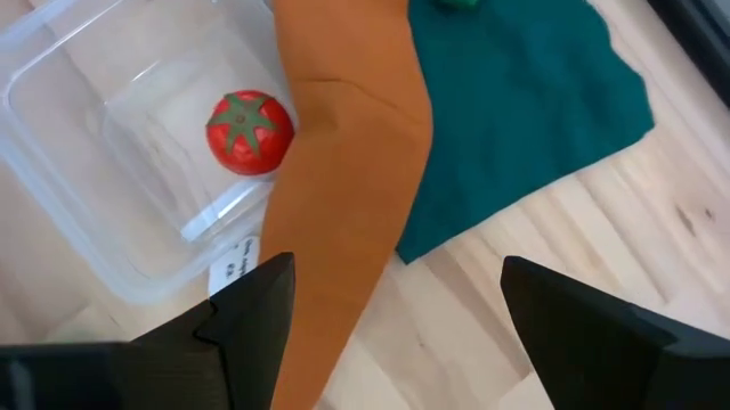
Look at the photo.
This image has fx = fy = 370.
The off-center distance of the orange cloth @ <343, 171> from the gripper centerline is 2.0 centimetres to the left.
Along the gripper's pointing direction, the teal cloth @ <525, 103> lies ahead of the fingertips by 19.6 centimetres.
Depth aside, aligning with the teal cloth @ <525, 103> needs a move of 11.4 centimetres to the right and 3.2 centimetres up.
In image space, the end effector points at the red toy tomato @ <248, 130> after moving up.
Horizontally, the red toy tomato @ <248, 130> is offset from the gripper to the left.
